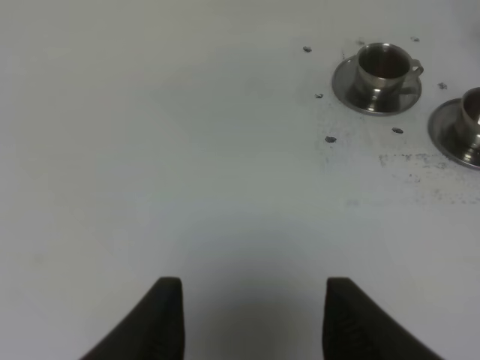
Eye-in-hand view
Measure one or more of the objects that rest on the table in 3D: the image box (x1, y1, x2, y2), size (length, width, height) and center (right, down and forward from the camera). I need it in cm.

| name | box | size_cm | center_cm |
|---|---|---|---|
| metal saucer | [332, 56, 422, 116] | [9.4, 6.1, 1.8] | [14.7, -9.7, 49.9] |

